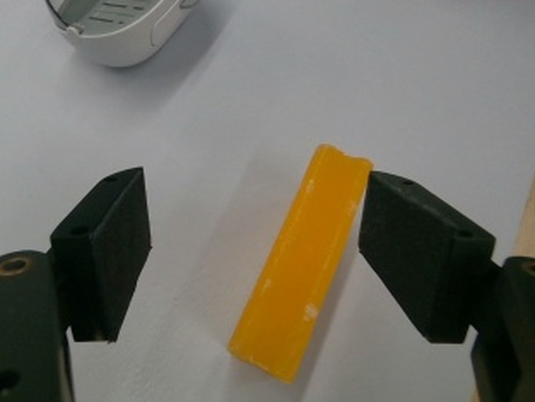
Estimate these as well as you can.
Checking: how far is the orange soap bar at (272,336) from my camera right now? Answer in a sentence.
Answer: Seen from the camera, the orange soap bar at (272,336) lies at a depth of 144 mm.
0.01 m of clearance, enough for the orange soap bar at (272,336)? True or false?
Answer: False
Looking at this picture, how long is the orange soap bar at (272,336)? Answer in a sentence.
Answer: Measured end to end, the orange soap bar at (272,336) is approximately 103 mm.
